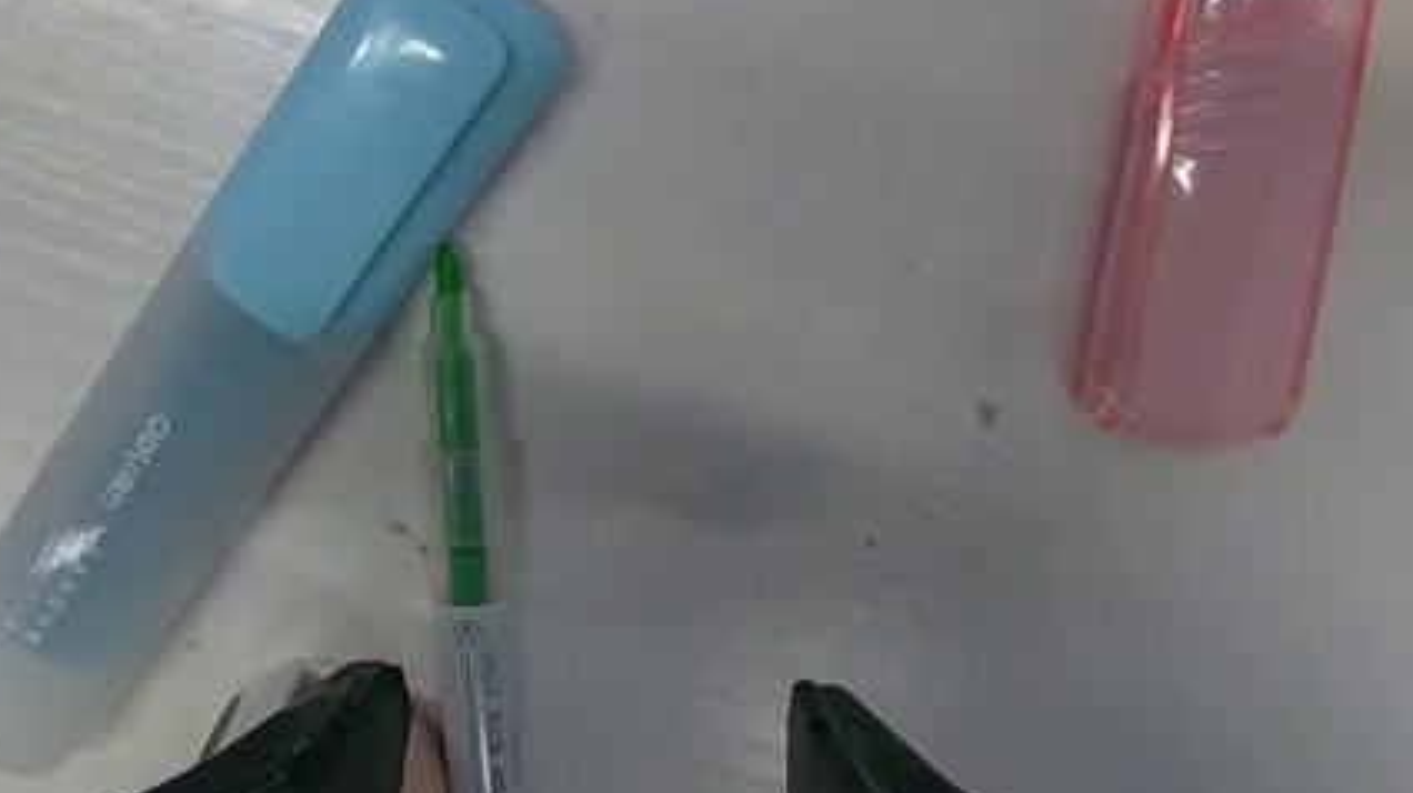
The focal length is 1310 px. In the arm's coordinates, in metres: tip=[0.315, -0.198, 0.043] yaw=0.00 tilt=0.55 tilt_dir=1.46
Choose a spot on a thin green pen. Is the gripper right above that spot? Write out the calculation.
Thin green pen: pixel (468, 714)
Where the gripper would land: (581, 610)
Gap right in the image ≈ -0.015 m
Gap up in the image ≈ -0.014 m
Image right, in the arm's axes = (cos(yaw), sin(yaw)) = (cos(0.00), sin(0.00)) = (1.000, 0.000)
Image up, in the arm's axes = (-sin(yaw), cos(yaw)) = (0.000, 1.000)
Move = gap right · image right + gap up · image up = -0.015 · (1.000, 0.000) + (-0.014) · (0.000, 1.000) = (-0.015, -0.014) m
Target = tip + move = (0.315, -0.198) + (-0.015, -0.014) = (0.300, -0.212) m
Distance to move = √((-0.015)² + (-0.014)²) = 0.021 m
Lined up (within 0.02 m)? 0.021 ≥ 0.02, so no
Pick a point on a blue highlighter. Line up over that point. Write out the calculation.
Blue highlighter: pixel (244, 484)
Where the gripper would land: (581, 610)
Gap right in the image ≈ -0.041 m
Gap up in the image ≈ 0.020 m
Image right, in the arm's axes = (cos(yaw), sin(yaw)) = (cos(0.00), sin(0.00)) = (1.000, 0.000)
Image up, in the arm's axes = (-sin(yaw), cos(yaw)) = (0.000, 1.000)
Move = gap right · image right + gap up · image up = -0.041 · (1.000, 0.000) + 0.020 · (0.000, 1.000) = (-0.041, 0.020) m
Target = tip + move = (0.315, -0.198) + (-0.041, 0.020) = (0.274, -0.178) m
Distance to move = √((-0.041)² + 0.020²) = 0.046 m
Lined up before the move (within 0.02 m)? 0.046 ≥ 0.02, so no
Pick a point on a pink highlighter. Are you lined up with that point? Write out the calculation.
Pink highlighter: pixel (1231, 81)
Where the gripper would land: (581, 610)
Gap right in the image ≈ 0.073 m
Gap up in the image ≈ 0.068 m
Image right, in the arm's axes = (cos(yaw), sin(yaw)) = (cos(0.00), sin(0.00)) = (1.000, 0.000)
Image up, in the arm's axes = (-sin(yaw), cos(yaw)) = (0.000, 1.000)
Move = gap right · image right + gap up · image up = 0.073 · (1.000, 0.000) + 0.068 · (0.000, 1.000) = (0.073, 0.068) m
Target = tip + move = (0.315, -0.198) + (0.073, 0.068) = (0.388, -0.130) m
Distance to move = √(0.073² + 0.068²) = 0.100 m
Lined up (within 0.02 m)? 0.100 ≥ 0.02, so no
